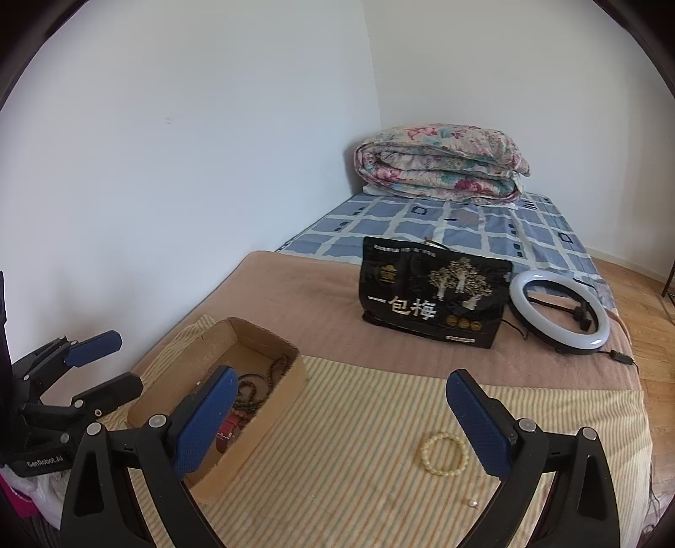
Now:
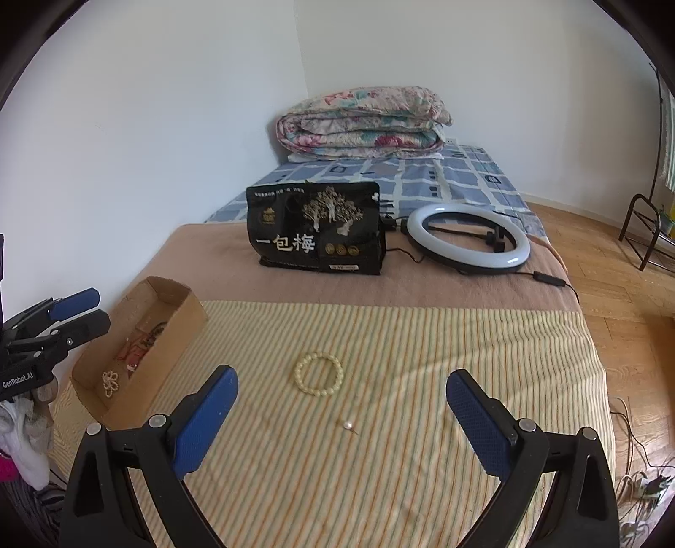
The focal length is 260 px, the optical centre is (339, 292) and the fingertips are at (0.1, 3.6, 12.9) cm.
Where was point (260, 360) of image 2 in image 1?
[382, 437]
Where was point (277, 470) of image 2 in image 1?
[402, 547]
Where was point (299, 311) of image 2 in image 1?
[419, 385]
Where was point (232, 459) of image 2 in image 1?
[352, 539]
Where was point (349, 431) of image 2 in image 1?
[473, 508]
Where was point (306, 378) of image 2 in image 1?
[433, 458]
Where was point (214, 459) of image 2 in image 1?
[332, 538]
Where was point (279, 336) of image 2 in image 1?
[400, 411]
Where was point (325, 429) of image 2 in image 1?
[451, 508]
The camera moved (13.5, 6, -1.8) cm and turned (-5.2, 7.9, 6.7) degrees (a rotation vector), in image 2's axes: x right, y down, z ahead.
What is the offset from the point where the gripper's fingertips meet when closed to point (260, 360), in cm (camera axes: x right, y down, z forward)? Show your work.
Match in image 1: (382, 437)
Lens distortion: too large to triangulate
Depth ≈ 32.4 cm
Right of the camera ≈ -10.4 cm
Down from the camera ≈ 8.9 cm
Offset = (right, down, depth) − fingertips = (-10.4, 8.9, 32.4) − (0.1, 3.6, 12.9) = (-10.5, 5.3, 19.5) cm
Between the fingers? no
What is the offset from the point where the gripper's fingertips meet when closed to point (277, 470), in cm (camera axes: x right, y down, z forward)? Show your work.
Match in image 1: (402, 547)
Lens distortion: too large to triangulate
Depth ≈ 21.7 cm
Right of the camera ≈ -6.4 cm
Down from the camera ≈ 18.3 cm
Offset = (right, down, depth) − fingertips = (-6.4, 18.3, 21.7) − (0.1, 3.6, 12.9) = (-6.5, 14.7, 8.8) cm
Between the fingers? no
